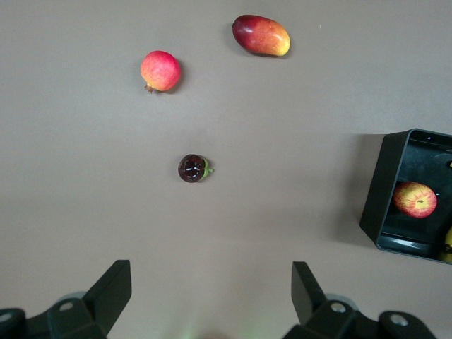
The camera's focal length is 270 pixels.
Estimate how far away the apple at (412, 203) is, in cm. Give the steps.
Physical size ~ 6.9 cm
Opposite edges: (409, 215), (420, 183)
Size in pixels = sqrt((420 - 409)**2 + (215 - 183)**2) = 34 px
Distance from the camera = focal length * physical size / size in pixels = 270 * 6.9 / 34 = 54.8 cm
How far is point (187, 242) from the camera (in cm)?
66.1
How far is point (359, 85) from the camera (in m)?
0.59
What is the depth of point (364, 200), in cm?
62.6
